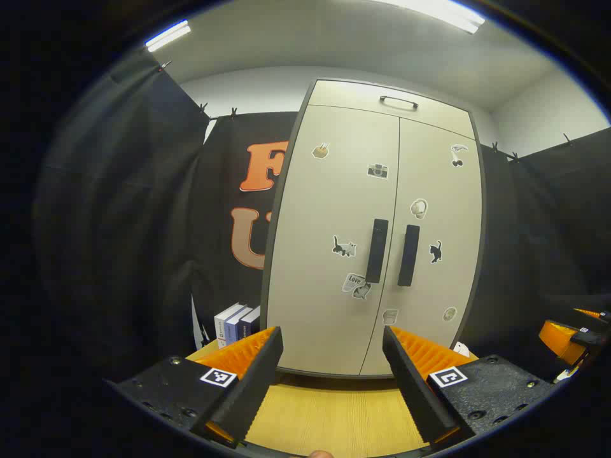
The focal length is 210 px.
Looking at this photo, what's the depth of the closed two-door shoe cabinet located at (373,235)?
39.5 centimeters
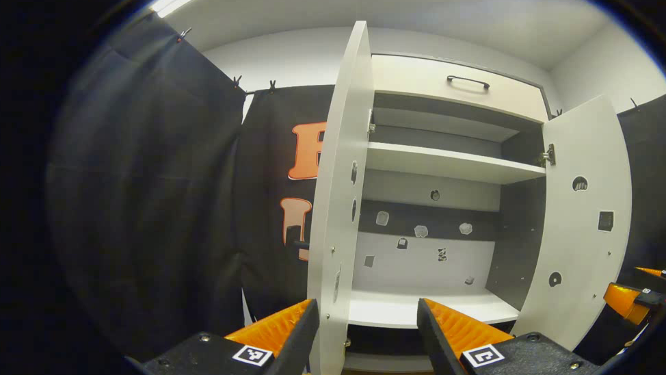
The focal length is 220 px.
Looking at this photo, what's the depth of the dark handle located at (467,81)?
33.0 centimeters
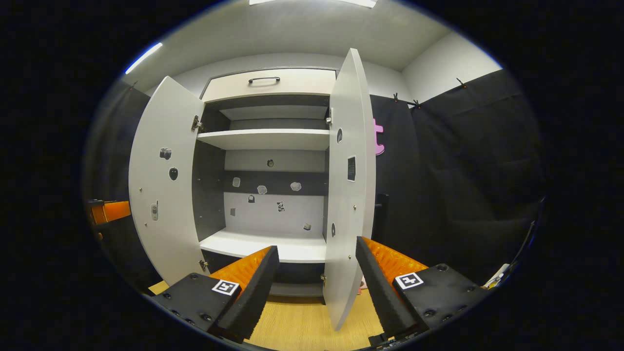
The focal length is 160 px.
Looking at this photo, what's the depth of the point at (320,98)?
53.0 centimeters
